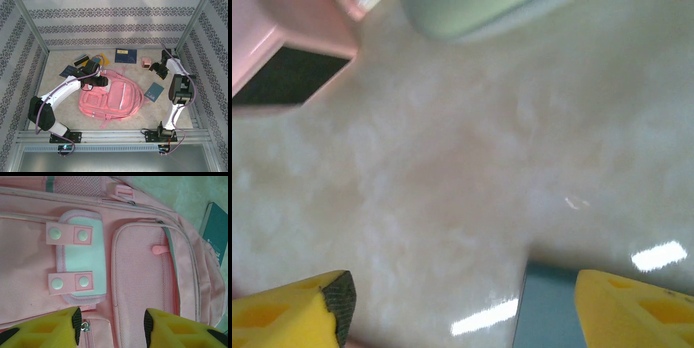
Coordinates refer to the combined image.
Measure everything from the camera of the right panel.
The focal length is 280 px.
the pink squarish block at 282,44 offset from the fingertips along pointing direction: 4cm.
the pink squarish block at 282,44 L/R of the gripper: Left.
